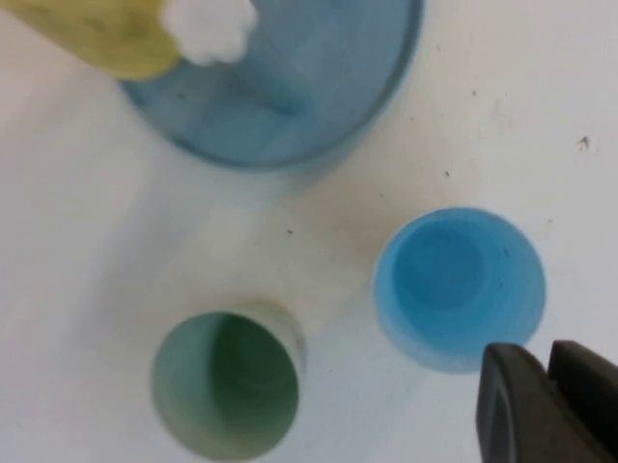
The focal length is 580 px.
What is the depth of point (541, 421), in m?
0.082
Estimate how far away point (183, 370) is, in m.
0.321
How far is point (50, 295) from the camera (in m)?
0.421
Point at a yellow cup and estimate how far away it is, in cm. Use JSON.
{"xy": [119, 36], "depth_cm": 30.3}
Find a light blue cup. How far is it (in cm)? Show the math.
Location: (460, 280)
Opposite edges: (384, 328), (532, 247)
Size in the image = √((532 - 384)² + (328 - 247)²) = 169 px
Real size ≈ 10.1 cm
Depth = focal length × real size / size in the image = 580 × 10.1 / 169 = 34.7 cm
